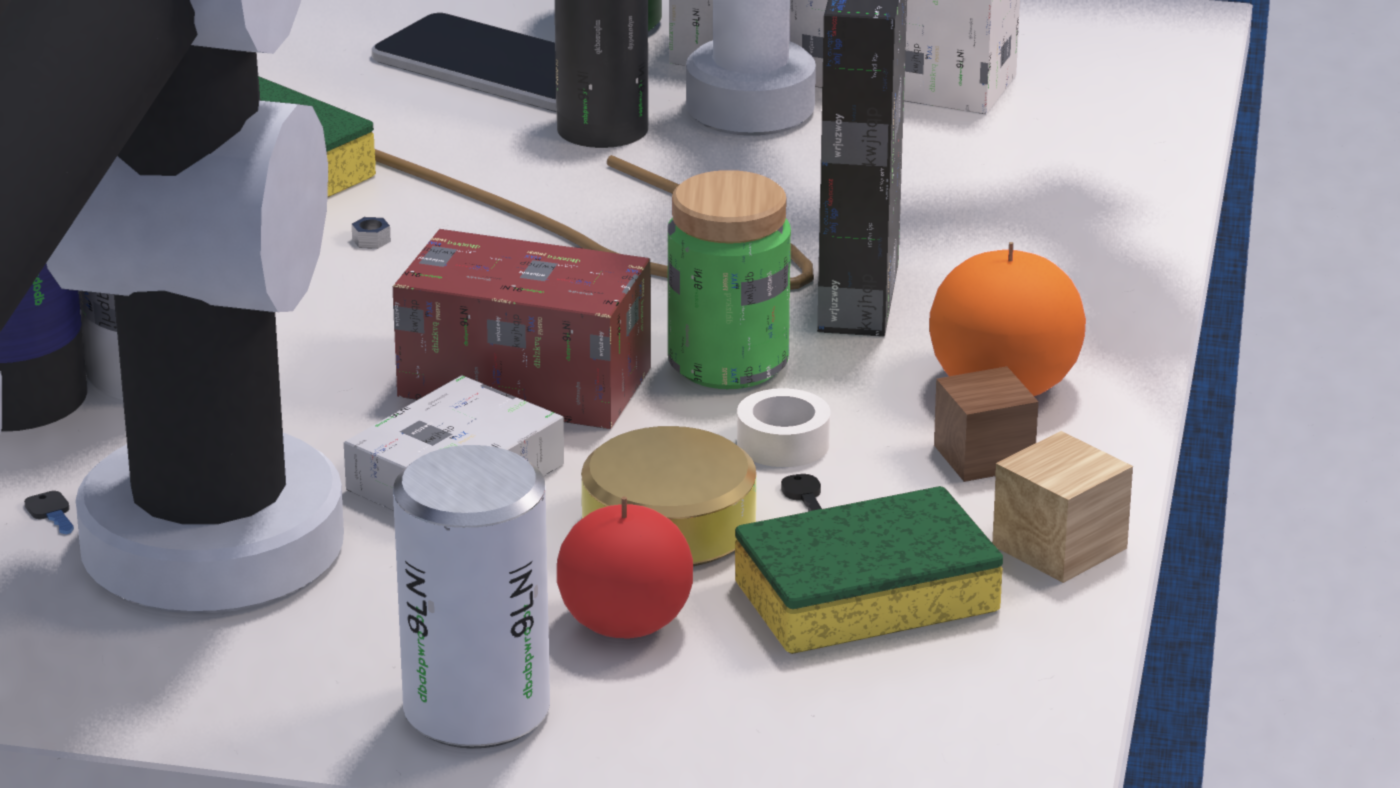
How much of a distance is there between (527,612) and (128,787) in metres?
0.196

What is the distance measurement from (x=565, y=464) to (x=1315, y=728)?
4.827ft

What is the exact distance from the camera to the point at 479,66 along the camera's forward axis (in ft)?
7.265

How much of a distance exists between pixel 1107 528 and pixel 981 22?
515 millimetres

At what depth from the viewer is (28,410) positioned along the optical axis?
1831 mm

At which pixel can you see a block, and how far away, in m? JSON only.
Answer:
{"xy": [983, 420], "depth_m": 1.778}

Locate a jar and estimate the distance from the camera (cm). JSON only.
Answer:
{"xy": [728, 279], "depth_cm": 183.6}

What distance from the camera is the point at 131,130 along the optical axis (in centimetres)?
151.4

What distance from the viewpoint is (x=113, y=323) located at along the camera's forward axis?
184.2 centimetres

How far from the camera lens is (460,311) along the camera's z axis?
6.001 ft

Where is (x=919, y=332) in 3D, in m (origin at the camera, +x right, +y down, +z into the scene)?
(0.118, -0.033, 1.930)

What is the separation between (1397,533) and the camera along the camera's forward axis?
340.8 centimetres

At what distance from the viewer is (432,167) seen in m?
2.107

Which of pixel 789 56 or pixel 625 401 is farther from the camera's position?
pixel 789 56

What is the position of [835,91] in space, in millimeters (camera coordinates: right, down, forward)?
(70, -157, 1858)

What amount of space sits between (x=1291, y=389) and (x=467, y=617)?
2220 mm

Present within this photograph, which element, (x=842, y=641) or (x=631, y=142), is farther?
(x=631, y=142)

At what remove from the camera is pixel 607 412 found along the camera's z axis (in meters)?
1.832

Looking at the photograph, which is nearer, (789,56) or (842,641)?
(842,641)
